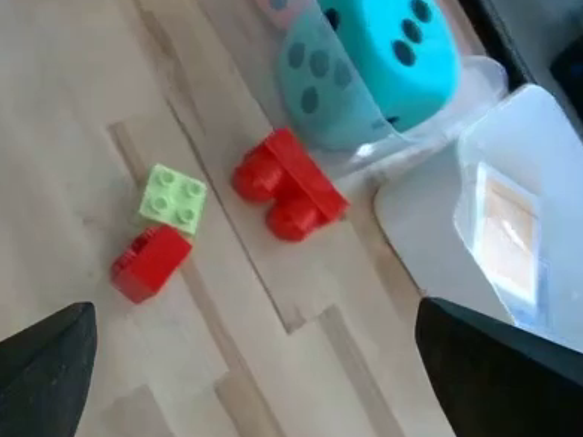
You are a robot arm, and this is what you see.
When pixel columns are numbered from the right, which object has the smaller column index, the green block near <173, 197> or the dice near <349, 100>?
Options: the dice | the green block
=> the dice
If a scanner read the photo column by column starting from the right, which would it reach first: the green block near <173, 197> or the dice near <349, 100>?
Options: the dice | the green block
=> the dice
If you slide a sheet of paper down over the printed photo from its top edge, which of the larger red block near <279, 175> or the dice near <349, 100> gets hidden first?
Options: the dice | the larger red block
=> the dice
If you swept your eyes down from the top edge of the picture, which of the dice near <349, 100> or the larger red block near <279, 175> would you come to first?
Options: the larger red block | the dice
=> the dice
